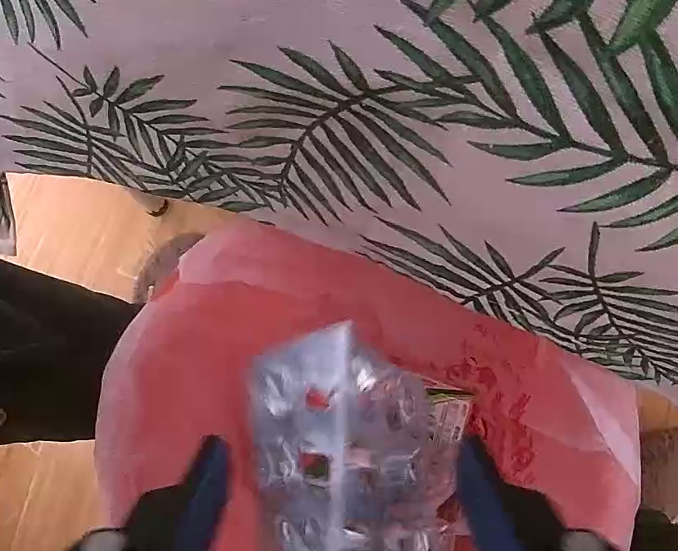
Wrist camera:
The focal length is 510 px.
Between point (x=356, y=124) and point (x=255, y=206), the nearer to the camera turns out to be point (x=356, y=124).
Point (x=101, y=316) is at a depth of 0.365 metres.
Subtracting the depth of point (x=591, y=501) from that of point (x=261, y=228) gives 0.072 metres.
